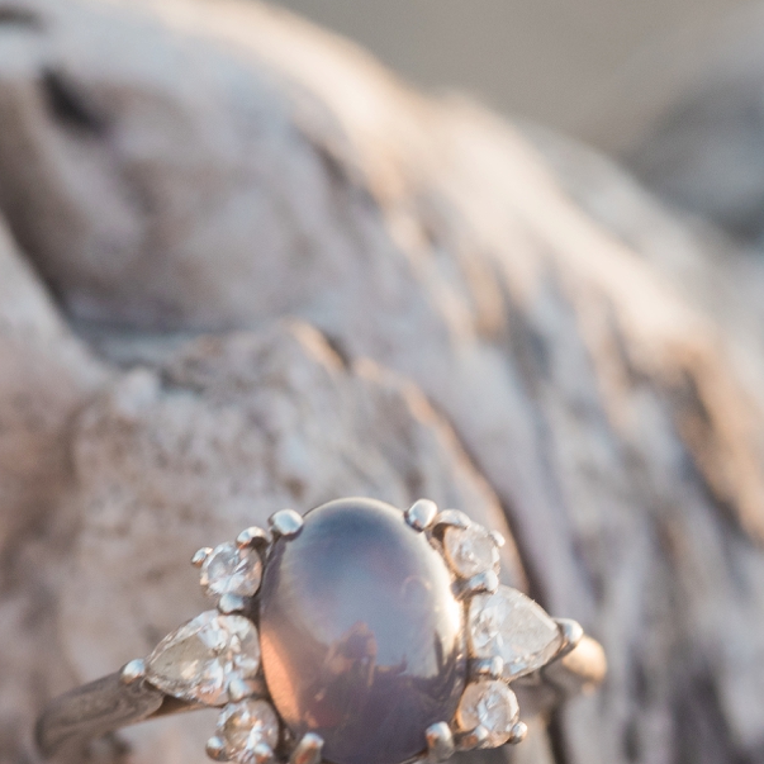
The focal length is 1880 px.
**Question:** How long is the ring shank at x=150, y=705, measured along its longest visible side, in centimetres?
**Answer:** 2.0 cm

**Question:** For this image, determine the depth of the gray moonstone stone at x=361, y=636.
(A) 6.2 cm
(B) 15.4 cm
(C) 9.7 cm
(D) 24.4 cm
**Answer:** A

